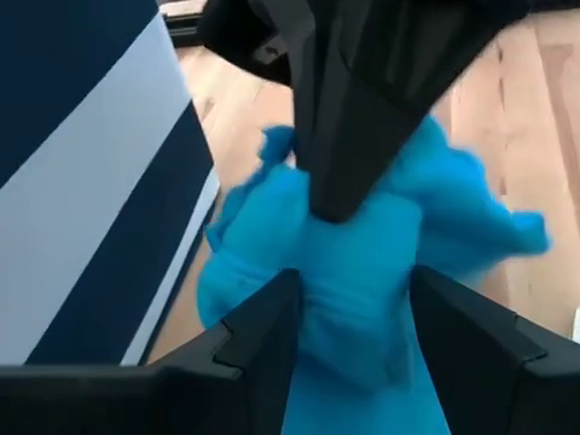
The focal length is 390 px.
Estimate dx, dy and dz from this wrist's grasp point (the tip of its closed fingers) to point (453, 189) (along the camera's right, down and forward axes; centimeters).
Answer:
(2.9, -2.9, 0.3)

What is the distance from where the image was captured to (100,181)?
0.238 meters

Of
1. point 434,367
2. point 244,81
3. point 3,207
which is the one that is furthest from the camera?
point 244,81

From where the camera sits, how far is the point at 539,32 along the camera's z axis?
42.1 centimetres

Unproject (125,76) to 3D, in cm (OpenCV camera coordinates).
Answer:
(-10.2, -8.8, 25.3)

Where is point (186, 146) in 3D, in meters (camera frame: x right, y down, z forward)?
(-0.083, -0.057, 0.326)

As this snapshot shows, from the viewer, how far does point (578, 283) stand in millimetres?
236

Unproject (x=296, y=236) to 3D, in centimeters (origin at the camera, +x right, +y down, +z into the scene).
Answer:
(0.2, 0.5, 10.6)

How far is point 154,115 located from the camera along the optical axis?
0.930ft

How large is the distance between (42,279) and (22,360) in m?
0.039

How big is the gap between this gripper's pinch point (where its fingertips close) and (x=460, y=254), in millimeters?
41

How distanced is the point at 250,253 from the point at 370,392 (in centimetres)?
5.6

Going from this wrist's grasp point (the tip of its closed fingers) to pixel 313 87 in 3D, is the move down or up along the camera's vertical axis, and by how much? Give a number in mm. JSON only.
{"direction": "up", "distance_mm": 56}

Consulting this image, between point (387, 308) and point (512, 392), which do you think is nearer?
point (512, 392)

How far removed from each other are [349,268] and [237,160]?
321 millimetres

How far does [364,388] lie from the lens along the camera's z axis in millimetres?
115

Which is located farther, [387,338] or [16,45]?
[16,45]

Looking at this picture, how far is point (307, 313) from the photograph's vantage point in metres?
0.107

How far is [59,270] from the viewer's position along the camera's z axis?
212mm

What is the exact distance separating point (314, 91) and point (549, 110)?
0.333 metres

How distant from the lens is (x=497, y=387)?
6.1cm

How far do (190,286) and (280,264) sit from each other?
22.8 centimetres

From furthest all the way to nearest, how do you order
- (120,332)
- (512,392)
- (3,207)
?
1. (120,332)
2. (3,207)
3. (512,392)

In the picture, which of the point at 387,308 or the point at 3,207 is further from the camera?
the point at 3,207

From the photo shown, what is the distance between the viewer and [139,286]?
10.91 inches

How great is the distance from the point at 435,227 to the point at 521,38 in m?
0.426

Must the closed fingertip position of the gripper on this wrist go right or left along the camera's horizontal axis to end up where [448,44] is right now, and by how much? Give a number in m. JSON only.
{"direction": "right", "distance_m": 0.024}
